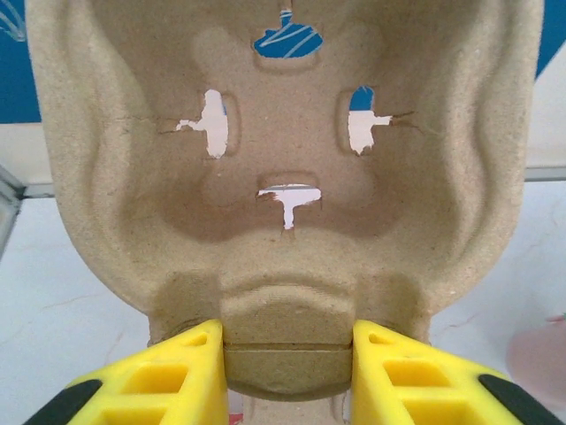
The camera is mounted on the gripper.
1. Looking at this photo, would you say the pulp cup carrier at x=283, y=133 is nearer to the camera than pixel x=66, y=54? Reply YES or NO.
NO
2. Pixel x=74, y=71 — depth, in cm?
7 centimetres
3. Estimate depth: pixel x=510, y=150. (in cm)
7 centimetres
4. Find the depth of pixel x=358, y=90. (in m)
0.11 metres
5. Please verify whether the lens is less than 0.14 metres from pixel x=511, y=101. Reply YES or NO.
YES
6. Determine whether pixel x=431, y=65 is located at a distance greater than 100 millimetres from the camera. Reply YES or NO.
NO
